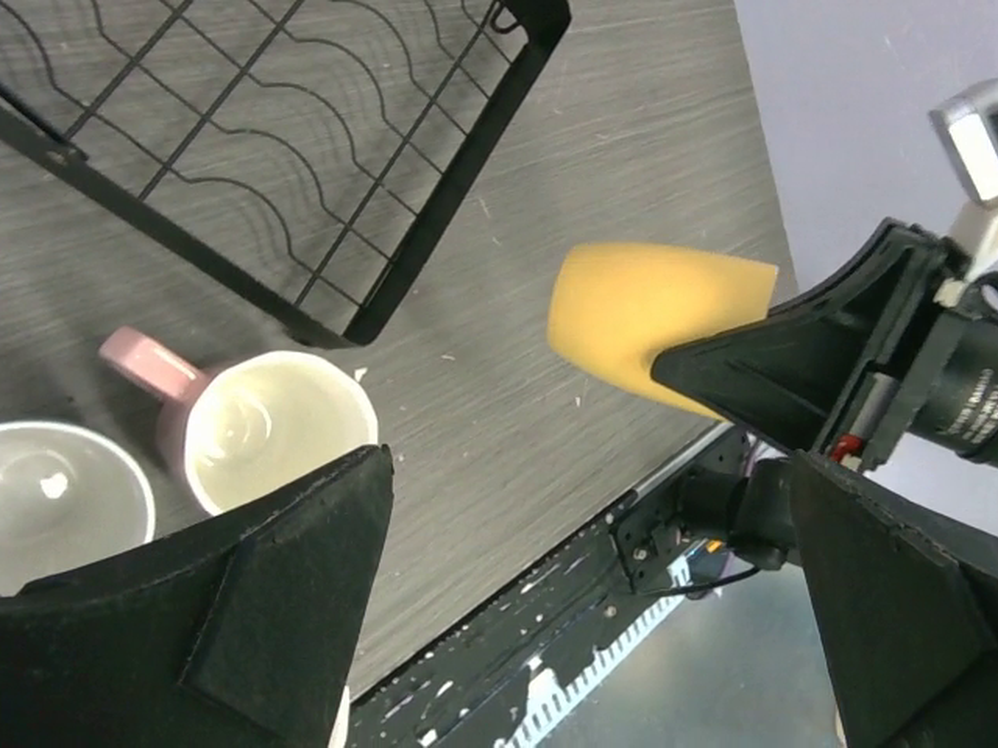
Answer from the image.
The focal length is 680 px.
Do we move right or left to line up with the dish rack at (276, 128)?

left

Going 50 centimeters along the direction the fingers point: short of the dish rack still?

No

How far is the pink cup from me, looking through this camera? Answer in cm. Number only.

32.5

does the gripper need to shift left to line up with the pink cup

Yes

